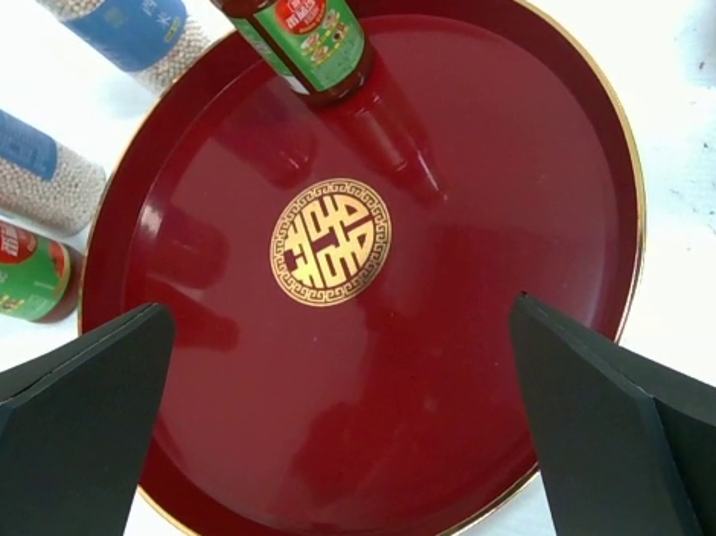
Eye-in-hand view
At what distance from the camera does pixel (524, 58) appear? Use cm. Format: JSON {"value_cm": 29.4}
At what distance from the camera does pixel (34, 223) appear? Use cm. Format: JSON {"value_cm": 38.3}
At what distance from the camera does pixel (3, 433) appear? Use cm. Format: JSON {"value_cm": 8.0}
